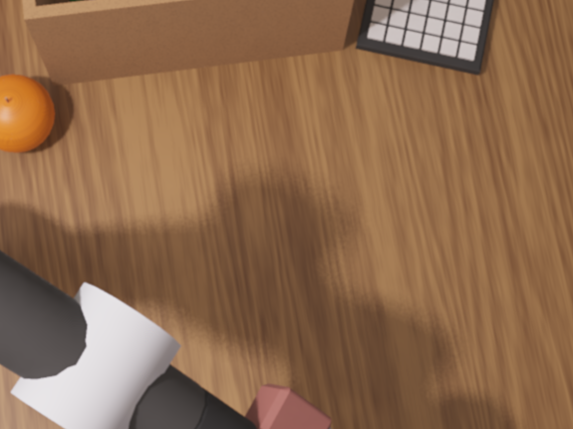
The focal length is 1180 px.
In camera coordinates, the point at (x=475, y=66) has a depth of 1209 millimetres.
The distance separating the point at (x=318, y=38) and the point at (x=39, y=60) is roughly 288 millimetres.
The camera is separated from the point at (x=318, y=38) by 1181 millimetres.
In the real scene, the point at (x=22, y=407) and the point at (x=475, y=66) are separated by 567 millimetres, point to point.
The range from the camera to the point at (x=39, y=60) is 1208 millimetres.
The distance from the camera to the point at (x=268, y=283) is 1161 millimetres.
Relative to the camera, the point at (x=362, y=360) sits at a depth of 1146 millimetres.
